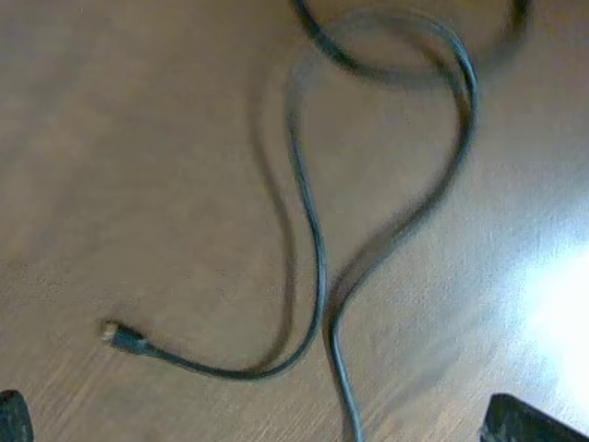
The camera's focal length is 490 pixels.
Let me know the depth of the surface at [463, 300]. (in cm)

32.7 centimetres

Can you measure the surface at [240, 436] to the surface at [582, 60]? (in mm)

335 millimetres

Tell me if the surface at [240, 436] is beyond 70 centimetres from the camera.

no

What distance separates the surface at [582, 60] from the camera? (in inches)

13.1 inches

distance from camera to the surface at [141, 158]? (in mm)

323 millimetres

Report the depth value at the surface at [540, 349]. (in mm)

328 millimetres

